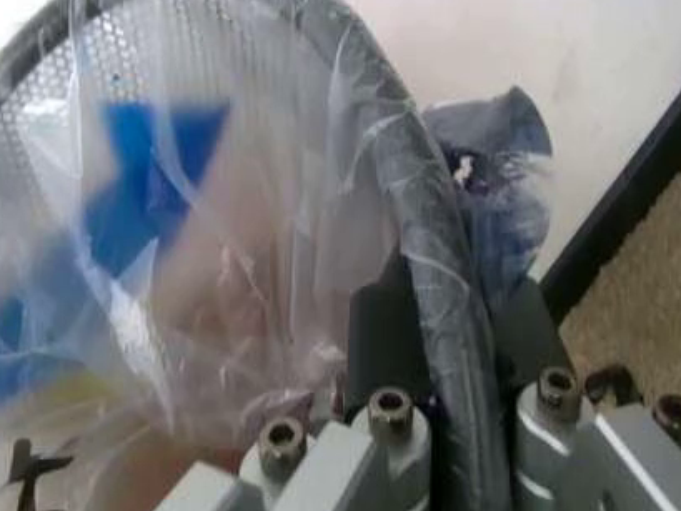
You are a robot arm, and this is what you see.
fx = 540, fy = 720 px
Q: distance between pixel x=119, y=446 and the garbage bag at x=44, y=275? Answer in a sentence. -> The distance from pixel x=119, y=446 to the garbage bag at x=44, y=275 is 5.4 cm.
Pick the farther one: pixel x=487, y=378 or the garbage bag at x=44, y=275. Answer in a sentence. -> Between the garbage bag at x=44, y=275 and pixel x=487, y=378, the one that lies farther from the camera is the garbage bag at x=44, y=275.
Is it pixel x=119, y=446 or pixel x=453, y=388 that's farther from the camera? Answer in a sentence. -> Of pixel x=119, y=446 and pixel x=453, y=388, the one sitting further away is pixel x=119, y=446.
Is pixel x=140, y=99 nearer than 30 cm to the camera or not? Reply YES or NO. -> YES.
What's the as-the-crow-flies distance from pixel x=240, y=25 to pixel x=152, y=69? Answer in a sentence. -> The straight-line distance between pixel x=240, y=25 and pixel x=152, y=69 is 3.8 cm.
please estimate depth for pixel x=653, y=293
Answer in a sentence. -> The picture puts pixel x=653, y=293 at a depth of 46.3 cm.
